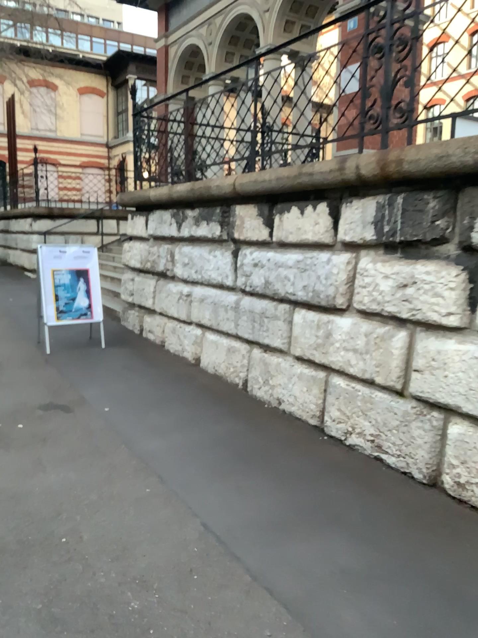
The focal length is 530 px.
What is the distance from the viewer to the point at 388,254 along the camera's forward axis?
133 inches

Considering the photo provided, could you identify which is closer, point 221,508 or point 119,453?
point 221,508

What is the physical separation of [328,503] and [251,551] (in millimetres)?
607

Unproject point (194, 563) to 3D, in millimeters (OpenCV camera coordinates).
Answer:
(-194, 1114, 2357)

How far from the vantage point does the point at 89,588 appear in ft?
7.14

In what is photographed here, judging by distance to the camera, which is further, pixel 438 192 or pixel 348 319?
pixel 348 319

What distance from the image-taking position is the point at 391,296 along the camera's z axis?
3.35 m

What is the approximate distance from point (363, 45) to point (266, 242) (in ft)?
5.37

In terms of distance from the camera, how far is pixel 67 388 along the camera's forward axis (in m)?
4.45

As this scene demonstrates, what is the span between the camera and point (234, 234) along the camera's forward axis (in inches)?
192

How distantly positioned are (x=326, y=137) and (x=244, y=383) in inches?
86.4

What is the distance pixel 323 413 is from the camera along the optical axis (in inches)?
154

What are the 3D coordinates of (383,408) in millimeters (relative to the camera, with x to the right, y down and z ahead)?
(929, 617, 3391)

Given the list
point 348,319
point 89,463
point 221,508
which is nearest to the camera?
point 221,508

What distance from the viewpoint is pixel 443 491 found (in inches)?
118

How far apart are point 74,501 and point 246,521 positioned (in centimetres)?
92

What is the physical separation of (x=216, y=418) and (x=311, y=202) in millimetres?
1814

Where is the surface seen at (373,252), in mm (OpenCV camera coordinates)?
(891, -396, 3494)

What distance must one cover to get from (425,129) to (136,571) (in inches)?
110

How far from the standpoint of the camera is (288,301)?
4242mm

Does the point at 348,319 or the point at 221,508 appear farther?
the point at 348,319

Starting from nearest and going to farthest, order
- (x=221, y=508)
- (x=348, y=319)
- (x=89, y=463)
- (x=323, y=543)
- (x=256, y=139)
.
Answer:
(x=323, y=543), (x=221, y=508), (x=89, y=463), (x=348, y=319), (x=256, y=139)

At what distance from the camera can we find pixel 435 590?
7.25ft
